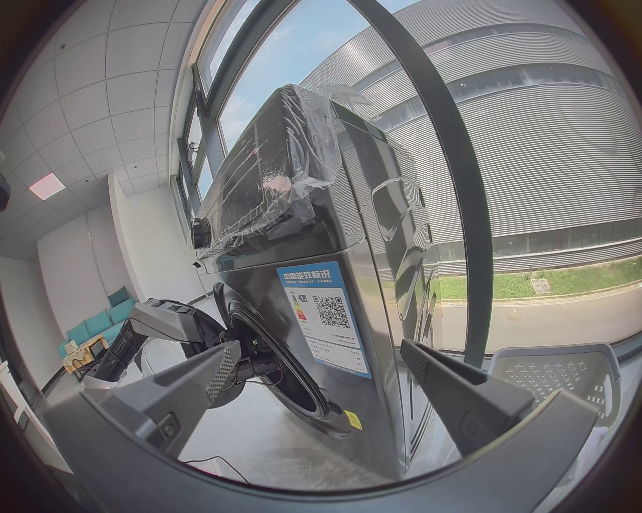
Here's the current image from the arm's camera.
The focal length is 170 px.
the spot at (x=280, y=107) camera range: 90 millimetres.
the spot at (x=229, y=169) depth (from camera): 152 millimetres.
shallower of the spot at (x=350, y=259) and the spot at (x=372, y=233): The spot at (x=350, y=259).
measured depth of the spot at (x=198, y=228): 272 millimetres.
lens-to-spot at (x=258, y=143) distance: 110 millimetres.
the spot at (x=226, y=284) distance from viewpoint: 284 millimetres.
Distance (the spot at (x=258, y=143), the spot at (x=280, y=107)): 32 millimetres.
